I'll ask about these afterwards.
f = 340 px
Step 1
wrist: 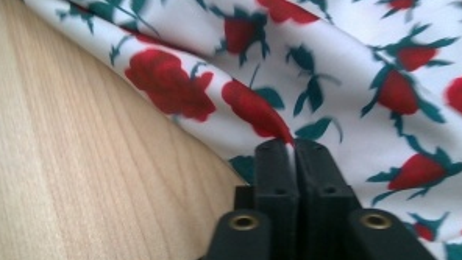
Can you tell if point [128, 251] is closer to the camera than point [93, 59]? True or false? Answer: true
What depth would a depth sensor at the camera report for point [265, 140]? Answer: 10.0 cm
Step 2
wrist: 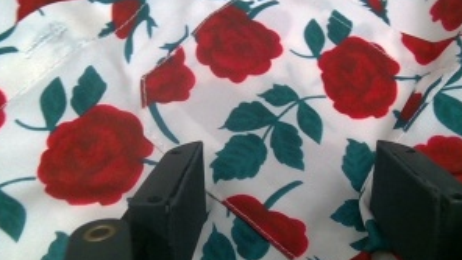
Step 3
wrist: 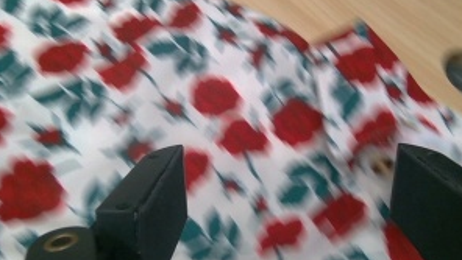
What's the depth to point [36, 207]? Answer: 17.9 cm
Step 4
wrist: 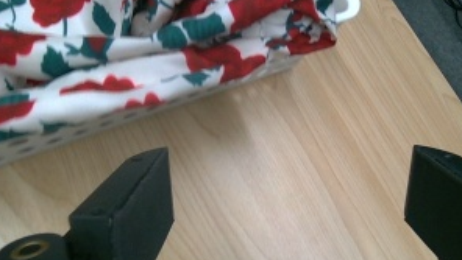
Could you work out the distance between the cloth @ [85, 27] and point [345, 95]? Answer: 19.9 cm
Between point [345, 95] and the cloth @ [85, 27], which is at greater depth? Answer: point [345, 95]
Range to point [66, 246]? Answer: 6.4 cm
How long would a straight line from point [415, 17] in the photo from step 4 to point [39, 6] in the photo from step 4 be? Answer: 156.3 cm
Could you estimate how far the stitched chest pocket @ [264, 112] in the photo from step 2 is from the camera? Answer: 14.4 cm
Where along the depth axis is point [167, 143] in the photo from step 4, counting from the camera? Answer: 22.6 cm
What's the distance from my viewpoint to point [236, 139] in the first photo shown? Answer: 10.5 cm
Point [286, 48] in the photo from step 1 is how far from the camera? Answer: 10.9 cm
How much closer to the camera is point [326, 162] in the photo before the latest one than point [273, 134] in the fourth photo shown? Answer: 4.7 cm
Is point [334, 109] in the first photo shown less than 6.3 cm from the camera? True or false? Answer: false
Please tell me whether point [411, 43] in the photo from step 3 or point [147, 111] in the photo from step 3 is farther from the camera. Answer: point [411, 43] in the photo from step 3
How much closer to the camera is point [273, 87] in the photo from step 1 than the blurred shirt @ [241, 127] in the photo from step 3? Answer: 9.4 cm
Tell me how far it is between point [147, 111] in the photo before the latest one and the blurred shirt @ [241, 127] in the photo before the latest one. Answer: 5.8 cm
